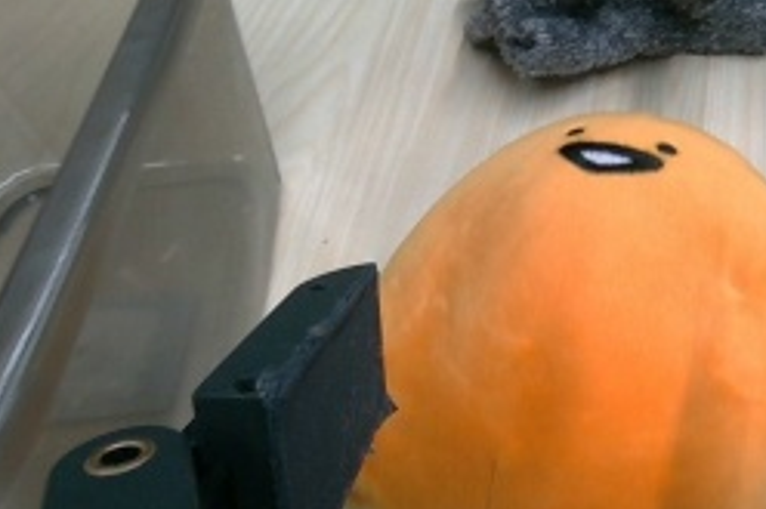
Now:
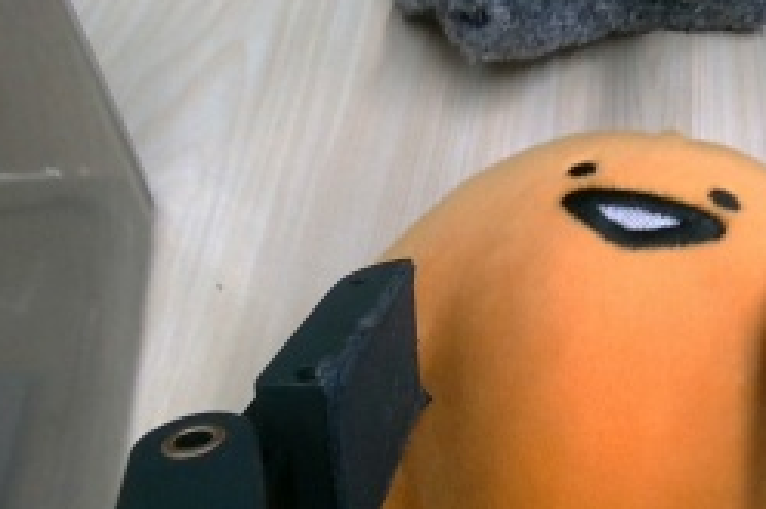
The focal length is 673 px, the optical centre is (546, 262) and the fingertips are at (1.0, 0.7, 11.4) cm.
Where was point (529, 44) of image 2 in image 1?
[567, 63]
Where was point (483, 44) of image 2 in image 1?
[530, 63]
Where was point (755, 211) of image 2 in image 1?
[690, 157]
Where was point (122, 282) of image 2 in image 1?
[258, 233]
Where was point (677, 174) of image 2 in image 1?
[637, 132]
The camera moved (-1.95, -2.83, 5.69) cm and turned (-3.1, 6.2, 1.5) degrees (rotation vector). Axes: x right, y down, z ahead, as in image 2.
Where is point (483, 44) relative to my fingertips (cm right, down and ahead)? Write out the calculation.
Same point in image 1: (530, 63)
Lens distortion: small
Without the rotation = (530, 63) rotated by (3.1, -6.2, -1.5) degrees = (450, 22)
Shift in x = 450 − 483 = -33 px
Pixels from centre = 450 − 546 = -96 px
Depth = (focal length × move right − pixels from centre × move ahead) / shift = (673 × (-1.95) − (-96) × 5.69) / (-33) = (-1312.35 − (-546.24)) / (-33) = -766.11 / (-33) = 23.2 cm
Right of the camera = (x − centre x) × depth / focal length = (483 − 546) × 23.2 / 673 = -2.2 cm
Down from the camera = (y − centre y) × depth / focal length = (44 − 262) × 23.2 / 673 = -7.5 cm
Offset = (right, down, depth) − fingertips = (-2.2, -7.5, 23.2) − (1.0, 0.7, 11.4) = (-3.2, -8.2, 11.8) cm
If I closed now, would that point be between the fingertips? no
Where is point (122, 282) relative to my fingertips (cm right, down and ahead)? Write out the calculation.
Same point in image 1: (258, 233)
Lens distortion: small
Without the rotation = (258, 233) rotated by (3.1, -6.2, -1.5) degrees = (165, 203)
Shift in y = 203 − 282 = -79 px
Pixels from centre = 203 − 262 = -59 px
Depth = (focal length × move down − pixels from centre × move ahead) / shift = (673 × (-2.83) − (-59) × 5.69) / (-79) = (-1904.59 − (-335.71)) / (-79) = -1568.88 / (-79) = 19.9 cm
Right of the camera ≈ -12.7 cm
Down from the camera ≈ 0.6 cm
Offset = (right, down, depth) − fingertips = (-12.7, 0.6, 19.9) − (1.0, 0.7, 11.4) = (-13.7, -0.1, 8.5) cm
If I closed now, would that point be between the fingertips? no
